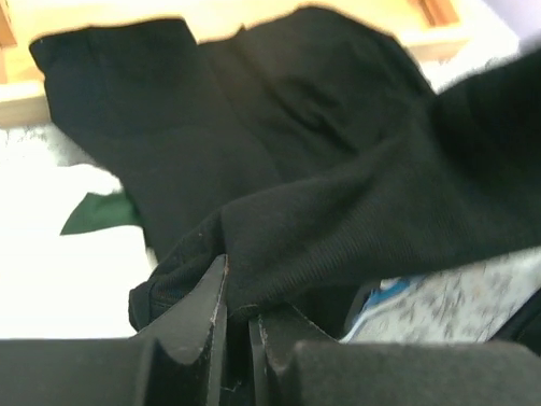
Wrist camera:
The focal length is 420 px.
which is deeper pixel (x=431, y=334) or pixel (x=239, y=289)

Pixel (x=431, y=334), it's more distant.

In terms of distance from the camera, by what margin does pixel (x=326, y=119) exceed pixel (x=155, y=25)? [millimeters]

91mm, approximately.

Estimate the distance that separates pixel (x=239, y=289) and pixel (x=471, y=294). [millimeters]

roughly 457mm

